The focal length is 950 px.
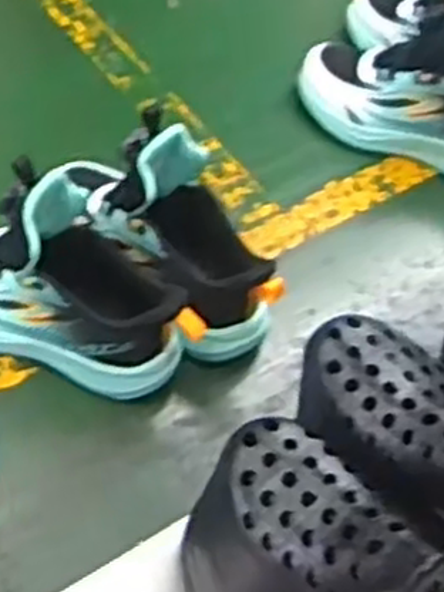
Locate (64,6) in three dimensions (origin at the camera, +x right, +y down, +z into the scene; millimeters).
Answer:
(-156, -286, 945)

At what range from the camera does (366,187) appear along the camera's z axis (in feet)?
2.794

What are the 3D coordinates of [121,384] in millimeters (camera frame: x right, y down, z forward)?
(-71, 63, 662)

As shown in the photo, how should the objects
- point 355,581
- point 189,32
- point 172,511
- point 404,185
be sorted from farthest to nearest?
point 189,32 → point 404,185 → point 172,511 → point 355,581

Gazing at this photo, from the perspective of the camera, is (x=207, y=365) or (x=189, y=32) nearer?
(x=207, y=365)

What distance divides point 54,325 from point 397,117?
376 millimetres

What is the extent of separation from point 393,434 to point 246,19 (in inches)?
23.77

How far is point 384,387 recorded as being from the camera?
1.643 ft

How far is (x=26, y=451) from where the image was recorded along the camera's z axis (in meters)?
0.660

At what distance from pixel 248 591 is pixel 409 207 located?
1.523ft

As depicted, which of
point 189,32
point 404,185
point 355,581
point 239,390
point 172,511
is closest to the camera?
point 355,581

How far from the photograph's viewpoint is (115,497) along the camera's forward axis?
651 mm

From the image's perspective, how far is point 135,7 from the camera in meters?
0.974

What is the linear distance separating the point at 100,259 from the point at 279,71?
1.225 ft

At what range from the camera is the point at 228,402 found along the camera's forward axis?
715 millimetres

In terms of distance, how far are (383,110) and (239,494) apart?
47.1cm

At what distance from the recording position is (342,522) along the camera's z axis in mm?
459

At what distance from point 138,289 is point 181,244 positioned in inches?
2.85

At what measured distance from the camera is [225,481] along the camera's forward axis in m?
0.489

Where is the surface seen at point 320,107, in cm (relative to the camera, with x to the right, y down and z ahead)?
(8.8, -17.0, 88.4)

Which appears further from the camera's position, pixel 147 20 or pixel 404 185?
pixel 147 20

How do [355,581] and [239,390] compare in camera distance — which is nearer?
[355,581]

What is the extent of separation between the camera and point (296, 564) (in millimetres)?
463
